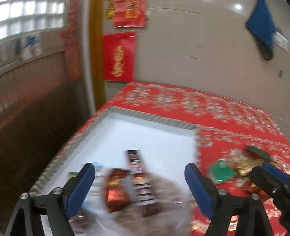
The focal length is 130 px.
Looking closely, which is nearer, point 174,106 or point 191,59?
point 174,106

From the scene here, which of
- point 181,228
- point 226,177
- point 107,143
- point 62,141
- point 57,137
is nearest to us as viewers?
point 181,228

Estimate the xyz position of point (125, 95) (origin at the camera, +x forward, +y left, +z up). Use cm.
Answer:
(47.0, 7.3, 8.2)

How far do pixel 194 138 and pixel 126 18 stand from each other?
0.588 metres

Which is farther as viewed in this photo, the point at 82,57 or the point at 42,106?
the point at 82,57

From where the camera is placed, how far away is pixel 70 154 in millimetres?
203

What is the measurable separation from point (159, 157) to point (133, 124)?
111 millimetres

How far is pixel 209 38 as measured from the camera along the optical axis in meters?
0.455

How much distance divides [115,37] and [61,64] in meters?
0.295

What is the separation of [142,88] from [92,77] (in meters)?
0.269

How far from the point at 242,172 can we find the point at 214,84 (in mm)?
491

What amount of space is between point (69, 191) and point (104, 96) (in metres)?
0.699

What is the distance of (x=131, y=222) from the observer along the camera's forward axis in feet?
0.379

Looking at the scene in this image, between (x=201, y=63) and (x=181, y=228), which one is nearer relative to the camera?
(x=181, y=228)

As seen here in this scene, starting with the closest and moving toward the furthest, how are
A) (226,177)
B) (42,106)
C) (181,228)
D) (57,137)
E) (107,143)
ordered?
(181,228)
(226,177)
(107,143)
(42,106)
(57,137)

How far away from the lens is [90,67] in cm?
55.5

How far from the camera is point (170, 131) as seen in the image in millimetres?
297

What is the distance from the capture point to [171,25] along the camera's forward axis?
469 mm

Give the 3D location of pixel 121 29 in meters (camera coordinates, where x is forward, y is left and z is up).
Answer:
(0.517, 0.108, 0.431)

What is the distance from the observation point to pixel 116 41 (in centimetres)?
55.0

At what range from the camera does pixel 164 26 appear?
18.82 inches

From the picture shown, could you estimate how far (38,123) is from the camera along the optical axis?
342mm

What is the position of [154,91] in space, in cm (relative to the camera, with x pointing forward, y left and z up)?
(52.2, -3.7, 10.8)
